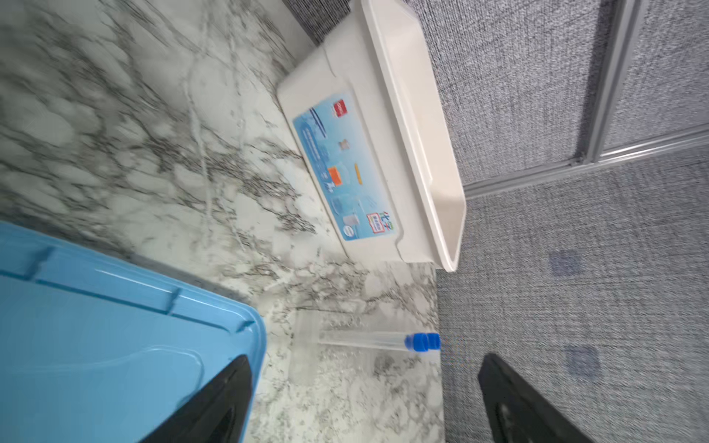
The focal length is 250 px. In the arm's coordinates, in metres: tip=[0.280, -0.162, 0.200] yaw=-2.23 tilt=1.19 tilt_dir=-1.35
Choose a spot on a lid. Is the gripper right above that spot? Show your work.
Lid: pixel (392, 22)
Where the gripper would land: (154, 346)
Error right in the image ≈ 0.134 m
Error up in the image ≈ 0.380 m
Image right, in the arm's axes = (cos(yaw), sin(yaw)) = (cos(-2.23), sin(-2.23)) = (-0.612, -0.790)
Image up, in the arm's axes = (-sin(yaw), cos(yaw)) = (0.790, -0.612)
Move = error right × image right + error up × image up = 0.134 × (-0.612, -0.790) + 0.380 × (0.790, -0.612) = (0.218, -0.338) m
Goal = tip + move = (0.280, -0.162) + (0.218, -0.338) = (0.498, -0.500) m
Length of the move = √(0.218² + (-0.338)²) = 0.402 m
Lined up (within 0.02 m)? 0.402 ≥ 0.02, so no
